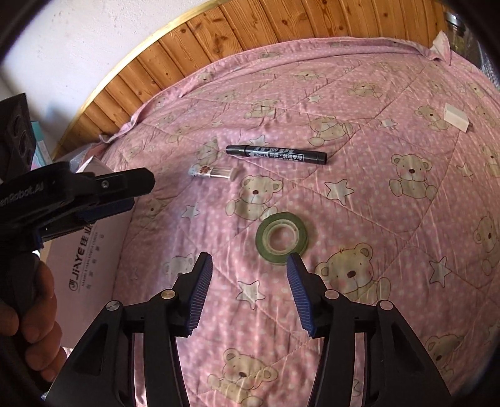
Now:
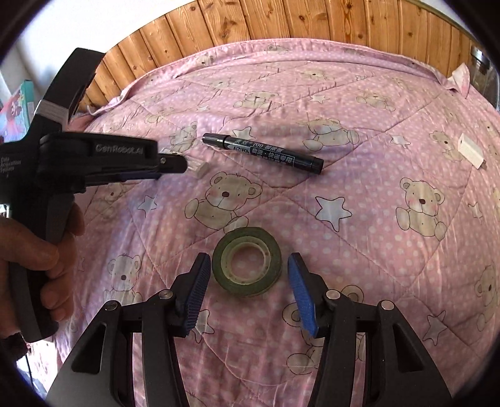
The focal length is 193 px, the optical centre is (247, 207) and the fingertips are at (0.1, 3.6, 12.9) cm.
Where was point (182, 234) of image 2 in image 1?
[227, 228]
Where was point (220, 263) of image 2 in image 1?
[262, 243]
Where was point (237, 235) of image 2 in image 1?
[270, 220]
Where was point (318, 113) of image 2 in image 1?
[317, 113]
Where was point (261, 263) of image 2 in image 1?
[292, 237]
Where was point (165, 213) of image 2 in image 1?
[208, 216]
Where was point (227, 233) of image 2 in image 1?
[262, 220]
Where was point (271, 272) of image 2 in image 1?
[300, 242]
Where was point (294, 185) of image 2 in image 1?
[307, 176]
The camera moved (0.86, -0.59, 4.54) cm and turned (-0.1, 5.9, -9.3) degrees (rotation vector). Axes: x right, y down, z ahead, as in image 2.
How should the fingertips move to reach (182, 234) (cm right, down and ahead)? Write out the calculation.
In image 1: (227, 228)
Lens distortion: too large to triangulate
Depth by eye ≈ 15.1 cm
Right of the camera ≈ -5.3 cm
Down from the camera ≈ 2.2 cm
From the fingertips = (right, down, depth) - fingertips = (-5.3, 2.2, 15.1) - (0.1, 3.6, 12.9) = (-5.4, -1.4, 2.2) cm
If I closed now, would that point be between the fingertips? no
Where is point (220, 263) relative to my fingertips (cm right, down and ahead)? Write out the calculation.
In image 1: (262, 243)
Lens distortion: too large to triangulate
Depth by eye ≈ 12.6 cm
Right of the camera = (x - centre x) * depth / focal length = (220 - 247) * 12.6 / 193 = -1.8 cm
Down from the camera = (y - centre y) * depth / focal length = (263 - 207) * 12.6 / 193 = 3.7 cm
From the fingertips = (right, down, depth) - fingertips = (-1.8, 3.7, 12.6) - (0.1, 3.6, 12.9) = (-1.9, 0.1, -0.3) cm
If I closed now, would that point be between the fingertips? yes
